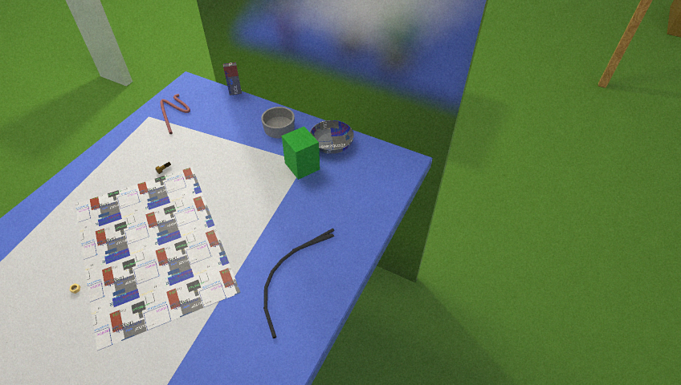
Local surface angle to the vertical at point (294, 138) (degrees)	90
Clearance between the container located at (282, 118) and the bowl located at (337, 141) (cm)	4.2
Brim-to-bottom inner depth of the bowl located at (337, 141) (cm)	2.1
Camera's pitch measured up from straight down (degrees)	41
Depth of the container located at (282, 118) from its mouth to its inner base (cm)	2.2
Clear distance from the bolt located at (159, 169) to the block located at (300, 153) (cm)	21.5
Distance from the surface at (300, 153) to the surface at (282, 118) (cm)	17.9
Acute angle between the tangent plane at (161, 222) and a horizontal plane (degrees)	0
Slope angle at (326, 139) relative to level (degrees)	0
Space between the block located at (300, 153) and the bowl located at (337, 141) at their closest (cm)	1.4
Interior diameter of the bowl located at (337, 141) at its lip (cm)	8.5
